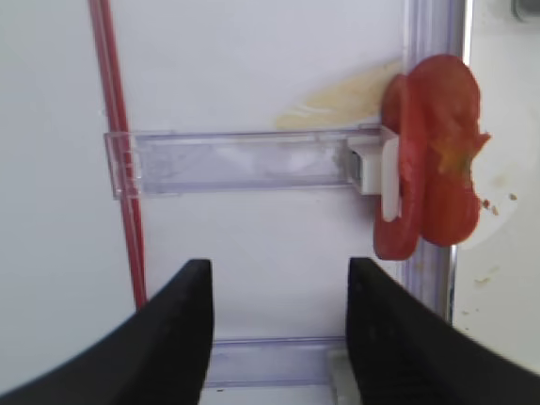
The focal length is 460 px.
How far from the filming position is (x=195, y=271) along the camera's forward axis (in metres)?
0.108

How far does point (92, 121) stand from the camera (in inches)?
10.19

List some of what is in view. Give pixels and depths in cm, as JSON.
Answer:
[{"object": "tomato slices", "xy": [431, 159], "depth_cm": 21.8}]

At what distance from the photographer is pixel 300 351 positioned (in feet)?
1.001

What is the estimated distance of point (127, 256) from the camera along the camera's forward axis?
0.286 metres

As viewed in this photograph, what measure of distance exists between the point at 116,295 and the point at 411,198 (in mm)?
190

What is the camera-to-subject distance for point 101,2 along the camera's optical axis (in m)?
0.238

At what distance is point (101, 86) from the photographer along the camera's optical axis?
0.252 m

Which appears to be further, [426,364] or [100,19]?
[100,19]

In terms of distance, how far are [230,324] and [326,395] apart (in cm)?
8.3

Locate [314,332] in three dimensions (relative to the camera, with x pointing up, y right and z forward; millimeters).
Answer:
(-84, 29, 300)

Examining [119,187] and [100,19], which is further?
[119,187]

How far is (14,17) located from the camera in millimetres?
242

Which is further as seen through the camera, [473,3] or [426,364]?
[473,3]

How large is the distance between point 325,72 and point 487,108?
0.091 m

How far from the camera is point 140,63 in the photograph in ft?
0.814

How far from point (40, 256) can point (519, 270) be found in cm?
29.1

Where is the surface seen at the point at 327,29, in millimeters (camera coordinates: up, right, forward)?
(91, 31, 240)
